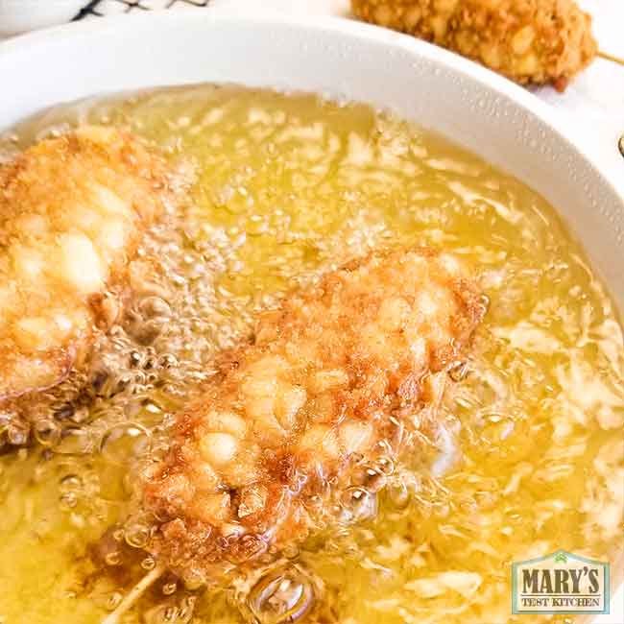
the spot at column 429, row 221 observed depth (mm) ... 452
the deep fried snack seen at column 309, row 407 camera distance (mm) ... 372
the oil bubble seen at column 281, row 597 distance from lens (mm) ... 363
